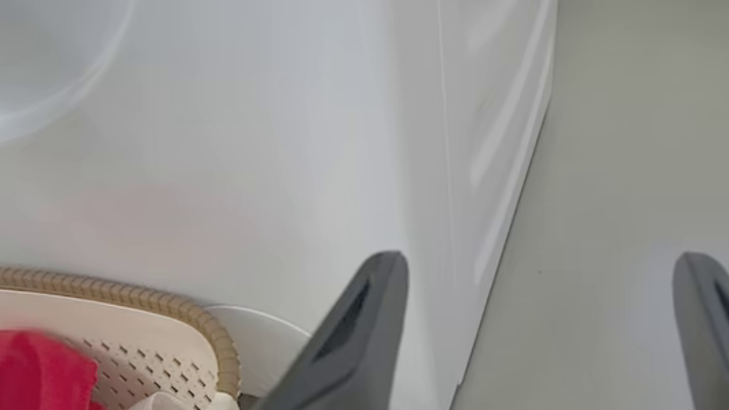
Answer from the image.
Tell me if pixel column 281, row 242 is farther away than the washing machine located at column 259, row 12. Answer yes or no.
Answer:
Yes
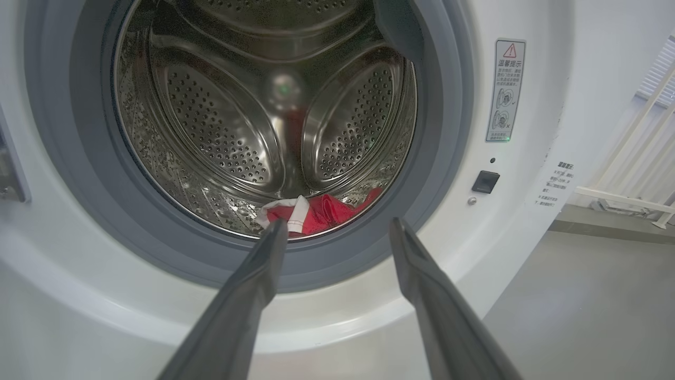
Tell me if the warning sticker located at column 504, row 89 is farther away than the steel drum located at column 221, row 121. Answer yes or no.
Answer:
No
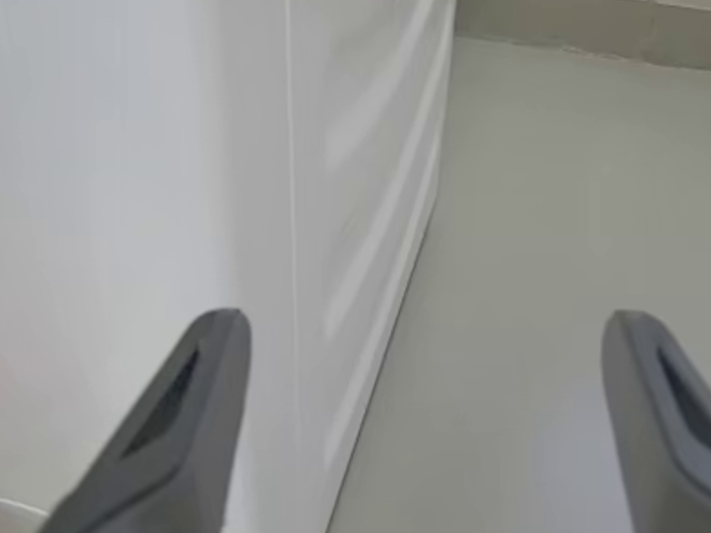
Tell me if pixel column 79, row 273 is farther away than pixel column 384, row 301. Answer yes or no.
Answer:
No
